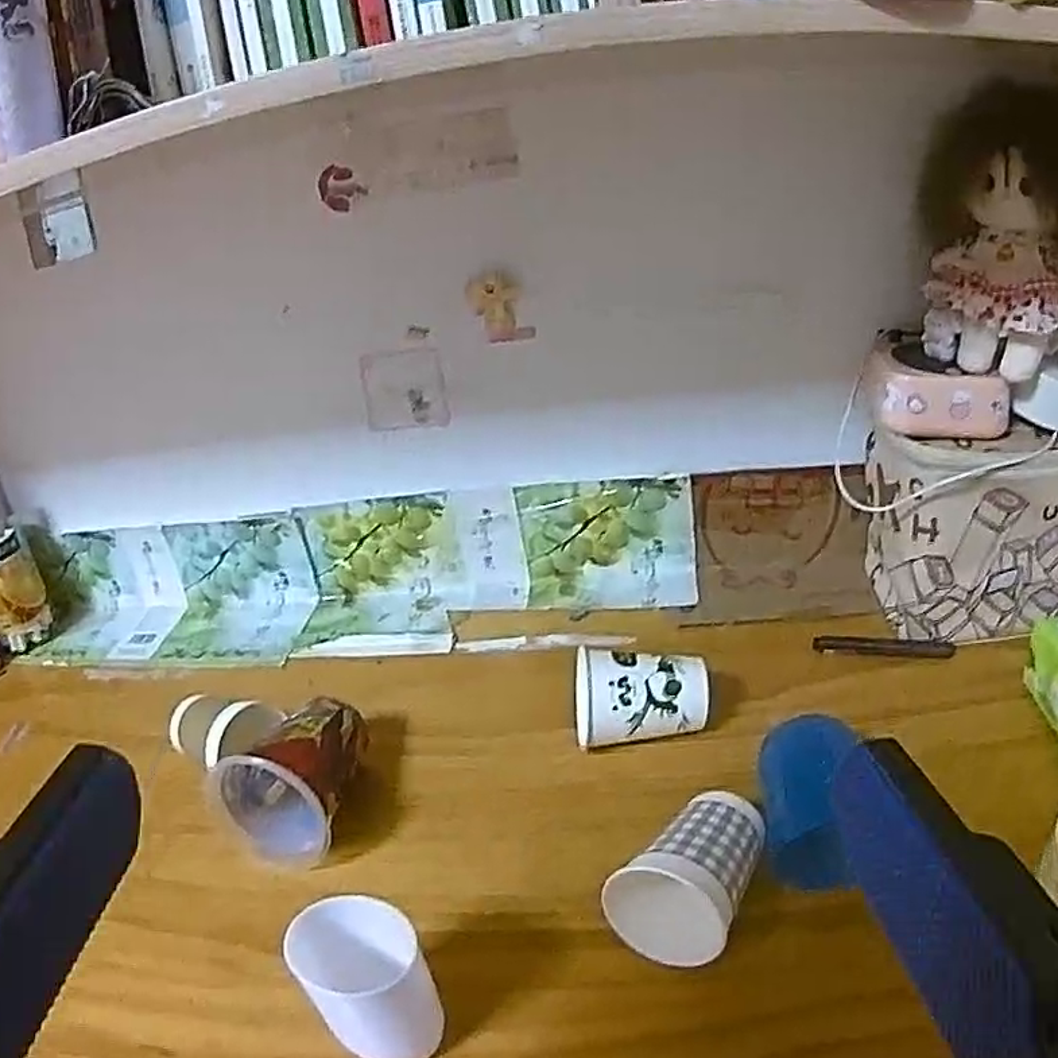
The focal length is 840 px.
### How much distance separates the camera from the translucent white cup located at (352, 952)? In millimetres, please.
366 millimetres

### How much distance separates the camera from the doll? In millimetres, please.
470 millimetres

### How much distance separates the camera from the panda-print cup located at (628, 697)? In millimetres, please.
536 millimetres

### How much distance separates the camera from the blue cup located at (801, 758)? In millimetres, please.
451 millimetres

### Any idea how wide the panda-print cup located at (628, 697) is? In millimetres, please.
60 millimetres

